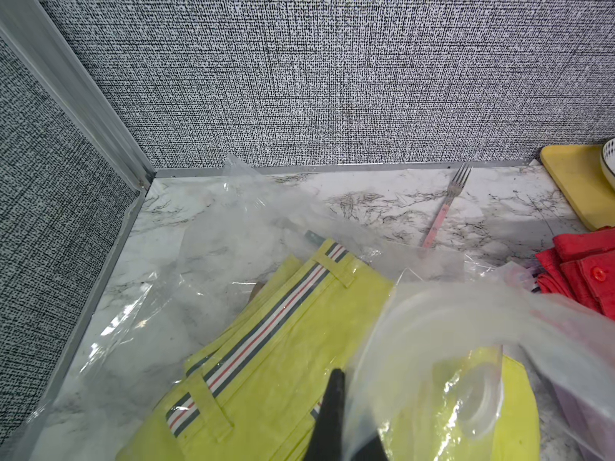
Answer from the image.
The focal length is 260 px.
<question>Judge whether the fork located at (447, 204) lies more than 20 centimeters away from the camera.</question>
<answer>Yep.</answer>
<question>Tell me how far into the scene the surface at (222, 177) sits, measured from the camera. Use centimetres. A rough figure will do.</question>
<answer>51 centimeters.</answer>
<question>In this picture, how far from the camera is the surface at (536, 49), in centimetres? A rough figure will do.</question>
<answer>Depth: 37 centimeters.</answer>
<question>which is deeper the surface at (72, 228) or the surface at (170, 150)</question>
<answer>That would be the surface at (170, 150).</answer>
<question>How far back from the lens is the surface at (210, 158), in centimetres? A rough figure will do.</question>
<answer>It's about 53 centimeters away.</answer>
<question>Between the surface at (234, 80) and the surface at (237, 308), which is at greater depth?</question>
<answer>The surface at (234, 80) is the more distant one.</answer>
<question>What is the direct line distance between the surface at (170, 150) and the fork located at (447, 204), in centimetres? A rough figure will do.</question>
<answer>It's about 52 centimeters.</answer>
